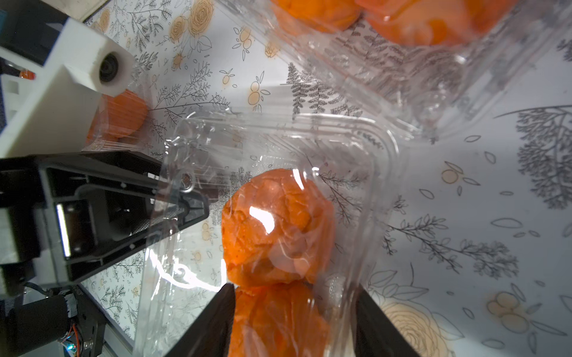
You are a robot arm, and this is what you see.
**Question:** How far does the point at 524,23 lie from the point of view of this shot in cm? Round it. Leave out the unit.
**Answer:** 10

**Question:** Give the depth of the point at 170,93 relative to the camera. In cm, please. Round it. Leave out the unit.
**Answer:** 24

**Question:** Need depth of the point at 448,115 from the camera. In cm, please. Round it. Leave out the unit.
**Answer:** 12

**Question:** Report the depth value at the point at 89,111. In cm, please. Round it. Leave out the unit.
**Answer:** 14

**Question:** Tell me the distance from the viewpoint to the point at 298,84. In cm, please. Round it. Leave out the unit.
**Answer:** 16

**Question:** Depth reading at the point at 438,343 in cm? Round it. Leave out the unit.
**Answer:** 11

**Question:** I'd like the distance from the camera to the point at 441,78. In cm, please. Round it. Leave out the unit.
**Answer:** 12

